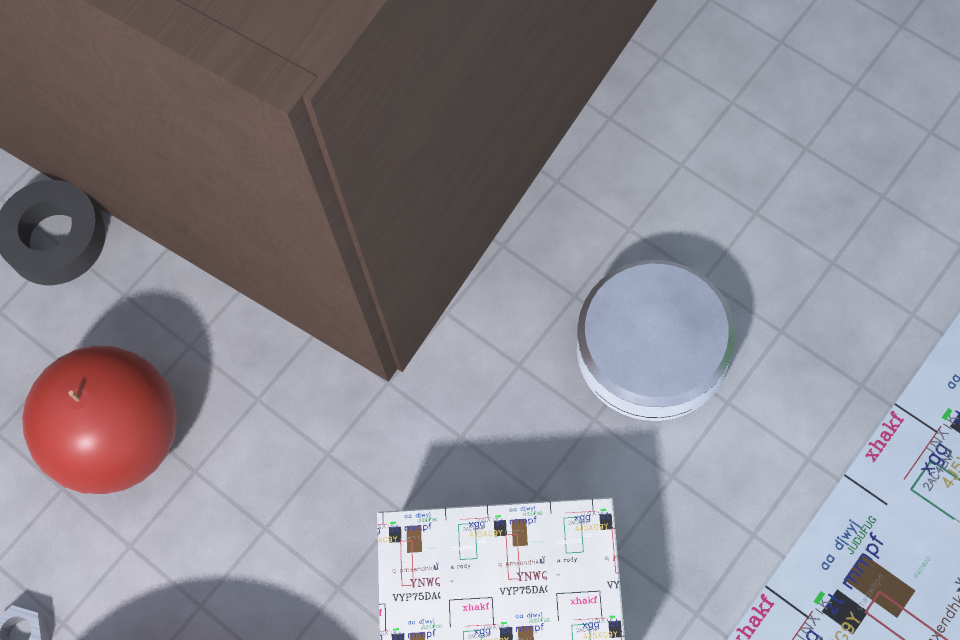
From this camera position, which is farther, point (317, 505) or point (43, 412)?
point (317, 505)

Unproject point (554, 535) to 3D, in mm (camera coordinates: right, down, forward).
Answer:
(37, 106, 652)

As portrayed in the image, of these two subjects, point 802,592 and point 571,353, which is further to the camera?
point 802,592

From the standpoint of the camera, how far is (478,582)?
64.6cm

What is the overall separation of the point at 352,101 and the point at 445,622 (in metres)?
0.27

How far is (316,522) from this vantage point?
0.72 meters

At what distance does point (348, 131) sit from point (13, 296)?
0.35 m

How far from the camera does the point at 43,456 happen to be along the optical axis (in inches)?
26.93

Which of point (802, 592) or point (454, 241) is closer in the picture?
point (454, 241)

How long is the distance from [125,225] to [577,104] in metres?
0.28

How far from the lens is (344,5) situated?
0.48 meters

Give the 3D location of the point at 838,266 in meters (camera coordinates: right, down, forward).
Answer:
(0.205, -0.031, 0.761)

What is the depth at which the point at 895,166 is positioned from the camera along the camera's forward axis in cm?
78.1

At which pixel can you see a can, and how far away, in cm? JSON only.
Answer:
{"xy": [654, 340], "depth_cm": 71.4}

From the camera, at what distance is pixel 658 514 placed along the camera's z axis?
28.15 inches

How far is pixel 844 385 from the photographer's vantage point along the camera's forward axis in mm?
735

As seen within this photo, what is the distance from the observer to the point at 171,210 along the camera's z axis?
69.7 cm

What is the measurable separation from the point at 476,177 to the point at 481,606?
0.22 metres
